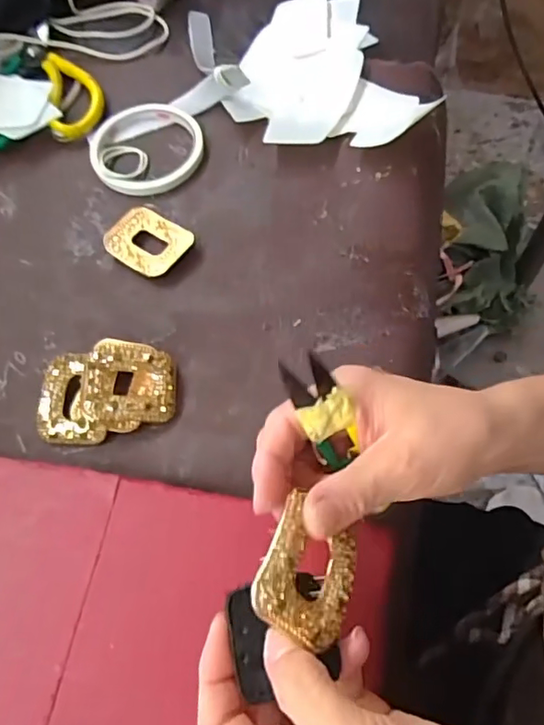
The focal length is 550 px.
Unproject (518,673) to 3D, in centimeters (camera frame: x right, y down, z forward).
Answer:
(14.8, 18.7, 34.0)

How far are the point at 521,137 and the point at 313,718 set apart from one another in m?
1.45

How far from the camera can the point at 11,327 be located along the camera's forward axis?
388 millimetres

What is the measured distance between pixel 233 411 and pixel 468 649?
8.71 inches

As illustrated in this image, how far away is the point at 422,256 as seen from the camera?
395mm

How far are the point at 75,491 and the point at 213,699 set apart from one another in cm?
14.1

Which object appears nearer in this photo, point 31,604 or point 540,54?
point 31,604

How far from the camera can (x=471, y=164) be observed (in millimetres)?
1336

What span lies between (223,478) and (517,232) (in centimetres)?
88.5

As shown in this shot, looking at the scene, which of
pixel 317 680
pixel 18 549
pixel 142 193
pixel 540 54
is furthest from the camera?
pixel 540 54

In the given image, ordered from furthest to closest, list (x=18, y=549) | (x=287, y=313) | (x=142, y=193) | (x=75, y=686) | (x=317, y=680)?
(x=142, y=193)
(x=287, y=313)
(x=18, y=549)
(x=75, y=686)
(x=317, y=680)

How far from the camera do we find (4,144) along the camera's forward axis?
1.485ft

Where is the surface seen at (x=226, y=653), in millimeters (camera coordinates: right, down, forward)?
(-18, 119, 233)

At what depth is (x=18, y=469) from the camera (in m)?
0.33

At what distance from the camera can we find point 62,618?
292 mm

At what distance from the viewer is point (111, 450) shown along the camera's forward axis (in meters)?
0.34

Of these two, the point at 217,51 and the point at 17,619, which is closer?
the point at 17,619

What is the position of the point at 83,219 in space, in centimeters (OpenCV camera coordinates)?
(-14.7, -11.2, 42.8)

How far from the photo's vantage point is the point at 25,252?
1.360ft

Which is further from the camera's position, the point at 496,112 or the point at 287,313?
the point at 496,112

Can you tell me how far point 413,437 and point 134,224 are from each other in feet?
0.89

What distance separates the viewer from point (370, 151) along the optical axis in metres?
0.42

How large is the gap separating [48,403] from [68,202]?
178mm
